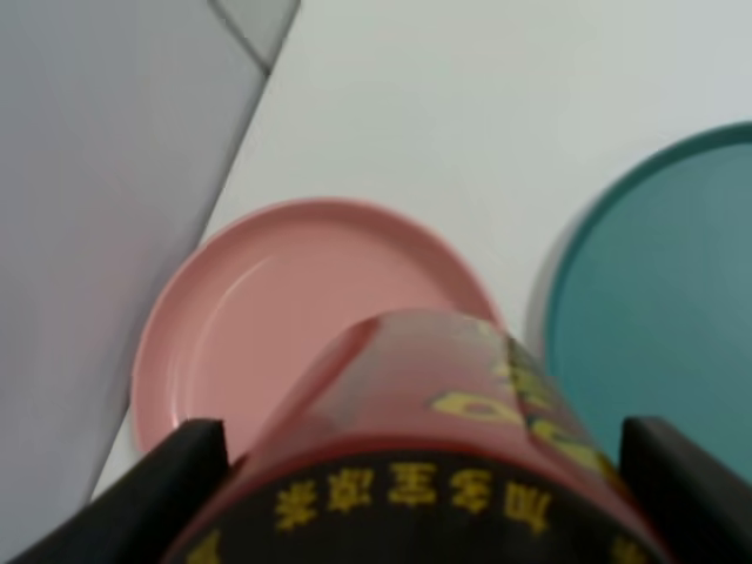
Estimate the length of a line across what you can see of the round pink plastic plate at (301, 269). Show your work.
Real size ≈ 18.3 cm
Opposite edges: (132, 393), (435, 237)
Apparent size = sqrt((435 - 132)^2 + (393 - 237)^2) = 341 px
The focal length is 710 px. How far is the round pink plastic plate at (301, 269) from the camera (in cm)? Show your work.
Distance = focal length * real size / apparent size = 710 * 18.3 / 341 = 38.1 cm
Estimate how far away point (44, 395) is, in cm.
34.0
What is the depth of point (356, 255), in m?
0.39
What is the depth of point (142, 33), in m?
0.31
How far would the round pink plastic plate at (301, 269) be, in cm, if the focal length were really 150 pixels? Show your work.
Distance = focal length * real size / apparent size = 150 * 18.3 / 341 = 8.0 cm
